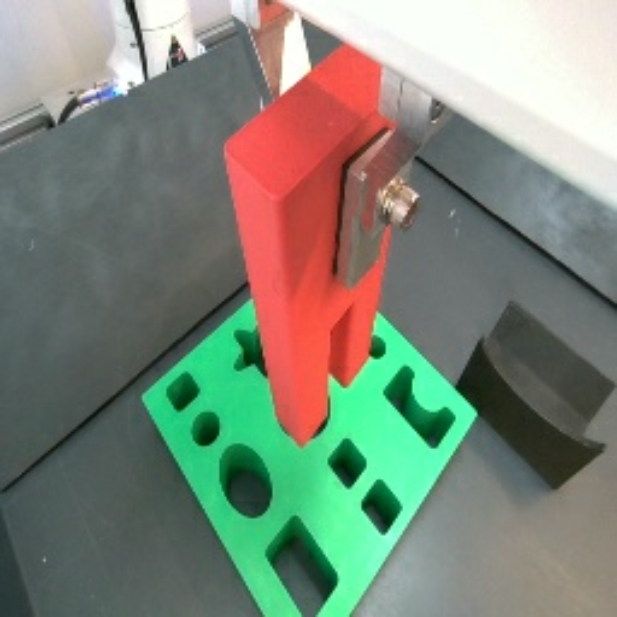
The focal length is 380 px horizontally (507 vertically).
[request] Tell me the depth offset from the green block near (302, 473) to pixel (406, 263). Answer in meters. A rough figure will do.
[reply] ~0.19 m
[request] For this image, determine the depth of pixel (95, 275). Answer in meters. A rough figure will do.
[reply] ~0.39 m
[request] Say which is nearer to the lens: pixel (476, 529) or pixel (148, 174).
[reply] pixel (476, 529)
